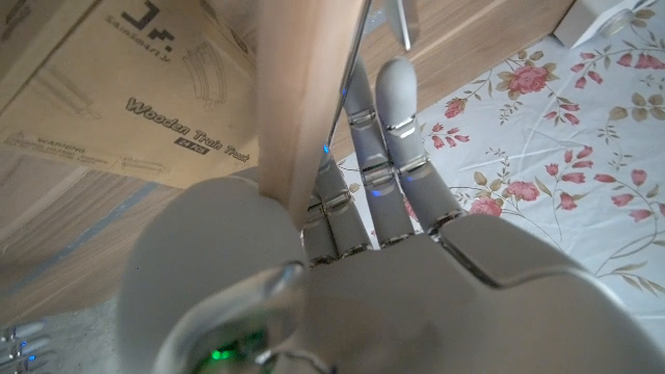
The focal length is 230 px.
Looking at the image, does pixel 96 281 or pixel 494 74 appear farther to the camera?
pixel 96 281

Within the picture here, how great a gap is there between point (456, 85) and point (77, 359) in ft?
3.759

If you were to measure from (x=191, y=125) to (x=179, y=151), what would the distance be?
3.3 centimetres

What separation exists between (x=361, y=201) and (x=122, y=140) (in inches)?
15.80

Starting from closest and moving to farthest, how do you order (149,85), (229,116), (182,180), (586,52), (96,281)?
(149,85) < (229,116) < (182,180) < (586,52) < (96,281)

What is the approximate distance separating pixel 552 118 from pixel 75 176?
703mm

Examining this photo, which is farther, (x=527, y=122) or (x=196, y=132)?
(x=527, y=122)

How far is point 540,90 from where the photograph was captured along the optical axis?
41.7 cm

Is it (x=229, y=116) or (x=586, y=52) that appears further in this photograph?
(x=586, y=52)

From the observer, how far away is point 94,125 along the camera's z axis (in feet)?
0.505

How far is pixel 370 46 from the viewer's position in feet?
0.925

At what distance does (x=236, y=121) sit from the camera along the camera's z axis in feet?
0.674

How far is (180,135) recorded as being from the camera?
19.3 centimetres

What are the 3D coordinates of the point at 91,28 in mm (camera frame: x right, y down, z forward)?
(-114, -73, 112)

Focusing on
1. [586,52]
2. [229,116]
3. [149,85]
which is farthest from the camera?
[586,52]

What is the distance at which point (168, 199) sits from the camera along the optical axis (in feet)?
1.270

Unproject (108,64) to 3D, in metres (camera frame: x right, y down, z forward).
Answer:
(-0.122, -0.065, 0.128)

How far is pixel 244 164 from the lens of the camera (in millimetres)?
264

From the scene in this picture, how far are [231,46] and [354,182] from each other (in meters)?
0.378

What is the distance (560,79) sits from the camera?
1.347ft

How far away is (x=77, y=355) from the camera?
2.116ft

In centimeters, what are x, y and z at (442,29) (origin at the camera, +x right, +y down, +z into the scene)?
(15.3, -20.0, 30.8)

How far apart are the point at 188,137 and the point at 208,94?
4.8 centimetres
